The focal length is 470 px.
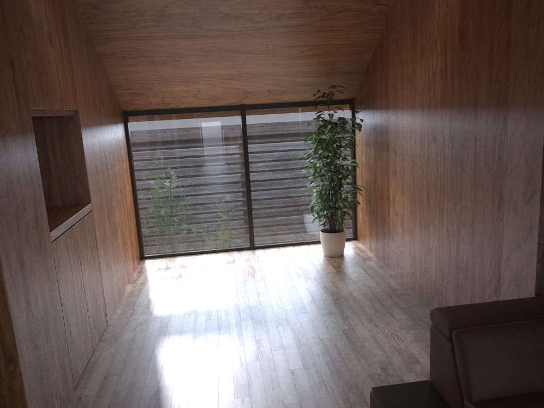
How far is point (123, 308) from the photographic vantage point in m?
3.76

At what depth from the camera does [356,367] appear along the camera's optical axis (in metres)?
2.72

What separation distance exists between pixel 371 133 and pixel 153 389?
9.89 ft

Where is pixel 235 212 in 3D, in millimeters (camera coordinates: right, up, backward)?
(-477, -60, -5090)

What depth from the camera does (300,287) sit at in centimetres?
399

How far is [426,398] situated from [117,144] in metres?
3.41

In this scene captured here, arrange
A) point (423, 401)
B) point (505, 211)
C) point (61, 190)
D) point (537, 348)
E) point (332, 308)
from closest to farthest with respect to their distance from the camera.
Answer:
1. point (537, 348)
2. point (423, 401)
3. point (505, 211)
4. point (61, 190)
5. point (332, 308)

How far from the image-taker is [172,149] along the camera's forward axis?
488 cm

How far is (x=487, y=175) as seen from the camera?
2.61 m

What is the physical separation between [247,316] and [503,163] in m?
2.03

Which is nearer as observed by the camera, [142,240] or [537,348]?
[537,348]

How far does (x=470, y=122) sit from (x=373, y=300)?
1.55 metres

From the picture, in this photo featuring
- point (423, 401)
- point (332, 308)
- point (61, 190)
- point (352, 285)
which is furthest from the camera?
point (352, 285)

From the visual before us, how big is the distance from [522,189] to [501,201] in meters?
0.19

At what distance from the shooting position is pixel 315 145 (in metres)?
4.65

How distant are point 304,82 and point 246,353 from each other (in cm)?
275

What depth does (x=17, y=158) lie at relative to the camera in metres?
2.15

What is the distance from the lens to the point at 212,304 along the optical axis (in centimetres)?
374

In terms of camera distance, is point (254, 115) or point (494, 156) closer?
point (494, 156)

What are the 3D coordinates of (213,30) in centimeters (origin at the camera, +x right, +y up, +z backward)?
(-53, 142, -377)

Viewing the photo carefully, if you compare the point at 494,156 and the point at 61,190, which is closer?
the point at 494,156

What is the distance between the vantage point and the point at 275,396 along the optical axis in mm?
2491

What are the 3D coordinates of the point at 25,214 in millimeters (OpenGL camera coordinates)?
(-1179, -38, -2182)
